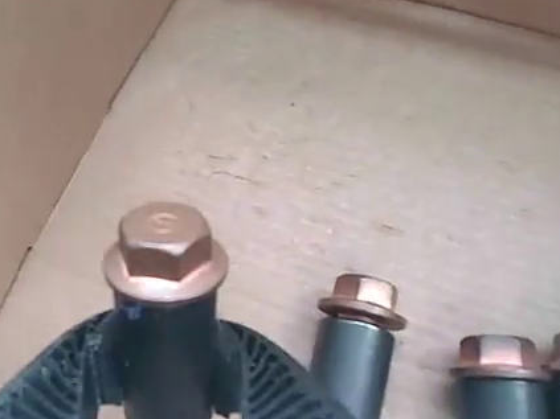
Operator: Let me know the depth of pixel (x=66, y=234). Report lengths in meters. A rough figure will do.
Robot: Approximately 0.20 m.
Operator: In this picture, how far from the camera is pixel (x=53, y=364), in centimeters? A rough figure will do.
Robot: It's 10 cm away.
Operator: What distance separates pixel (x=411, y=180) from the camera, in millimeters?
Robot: Approximately 194 mm.
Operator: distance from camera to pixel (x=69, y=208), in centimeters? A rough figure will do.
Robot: It's 20 cm away.
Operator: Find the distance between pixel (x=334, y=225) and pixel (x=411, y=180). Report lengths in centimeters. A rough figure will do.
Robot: 3 cm or so.
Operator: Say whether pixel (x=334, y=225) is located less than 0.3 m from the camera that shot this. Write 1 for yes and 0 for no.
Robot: 1
